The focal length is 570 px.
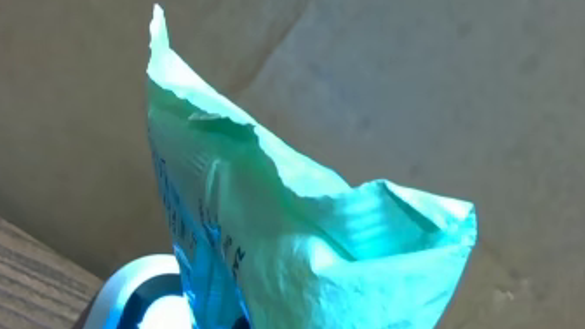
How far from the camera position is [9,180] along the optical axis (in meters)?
0.261

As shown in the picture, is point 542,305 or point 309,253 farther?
point 542,305

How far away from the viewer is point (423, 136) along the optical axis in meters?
0.221

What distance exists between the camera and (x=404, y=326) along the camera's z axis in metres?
0.073

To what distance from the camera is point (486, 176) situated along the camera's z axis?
0.225 metres

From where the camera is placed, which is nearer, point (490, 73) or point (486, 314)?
point (490, 73)

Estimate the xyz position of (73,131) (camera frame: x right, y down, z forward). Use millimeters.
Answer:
(-95, -14, 245)

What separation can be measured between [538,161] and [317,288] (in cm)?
17.6

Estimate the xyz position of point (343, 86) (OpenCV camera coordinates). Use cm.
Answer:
(2.0, -3.0, 21.6)

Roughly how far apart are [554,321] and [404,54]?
0.142 m

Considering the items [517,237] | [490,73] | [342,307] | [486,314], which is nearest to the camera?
[342,307]

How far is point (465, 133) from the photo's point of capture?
0.218 meters

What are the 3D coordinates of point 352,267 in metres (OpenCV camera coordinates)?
(0.007, 0.013, 0.070)

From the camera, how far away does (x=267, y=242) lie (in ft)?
0.250

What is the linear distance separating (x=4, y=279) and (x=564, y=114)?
9.14 inches

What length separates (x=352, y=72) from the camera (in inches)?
8.39

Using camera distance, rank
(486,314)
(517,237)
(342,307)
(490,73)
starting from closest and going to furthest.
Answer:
(342,307), (490,73), (517,237), (486,314)

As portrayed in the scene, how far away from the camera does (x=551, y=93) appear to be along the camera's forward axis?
0.673 ft

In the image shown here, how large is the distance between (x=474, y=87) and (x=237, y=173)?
15.0 centimetres

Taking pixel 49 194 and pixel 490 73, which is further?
pixel 49 194

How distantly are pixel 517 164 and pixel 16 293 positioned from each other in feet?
0.687

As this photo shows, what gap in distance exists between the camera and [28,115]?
246 millimetres
